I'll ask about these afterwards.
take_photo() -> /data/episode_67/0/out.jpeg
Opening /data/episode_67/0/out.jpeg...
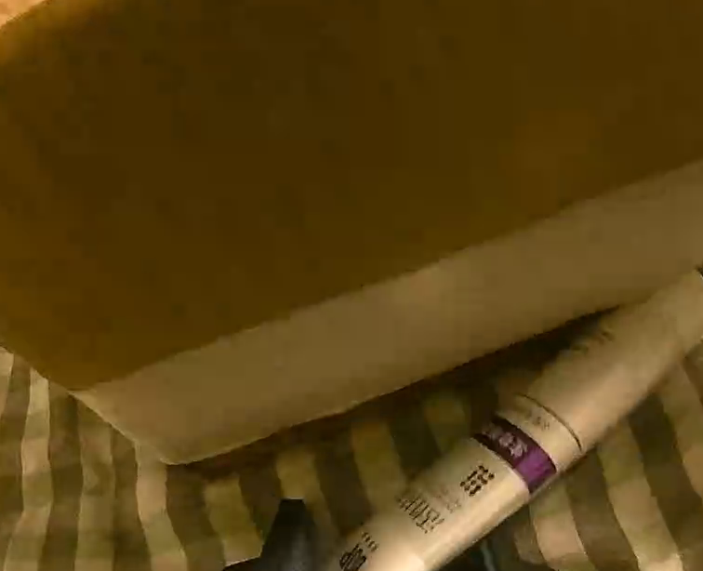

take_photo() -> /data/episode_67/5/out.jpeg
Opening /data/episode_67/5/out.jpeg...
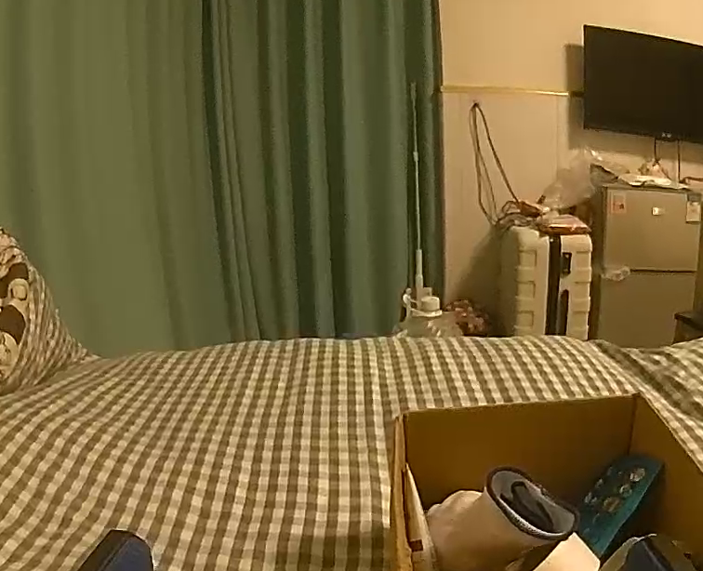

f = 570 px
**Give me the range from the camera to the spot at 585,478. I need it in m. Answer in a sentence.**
I'd say 0.396 m.

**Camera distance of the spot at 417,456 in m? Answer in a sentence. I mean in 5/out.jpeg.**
The spot at 417,456 sits about 0.402 m away.

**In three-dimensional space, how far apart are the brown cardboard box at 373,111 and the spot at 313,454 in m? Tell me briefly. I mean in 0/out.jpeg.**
Around 0.090 m.

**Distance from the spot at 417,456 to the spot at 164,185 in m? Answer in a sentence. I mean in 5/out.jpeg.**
I'd say 1.622 m.

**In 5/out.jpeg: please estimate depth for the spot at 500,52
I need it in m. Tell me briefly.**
About 2.155 m from the camera.

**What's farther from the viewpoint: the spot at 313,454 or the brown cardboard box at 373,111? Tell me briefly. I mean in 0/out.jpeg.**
the spot at 313,454

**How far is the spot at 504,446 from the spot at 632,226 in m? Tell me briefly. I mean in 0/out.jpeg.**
Looks like 0.047 m.

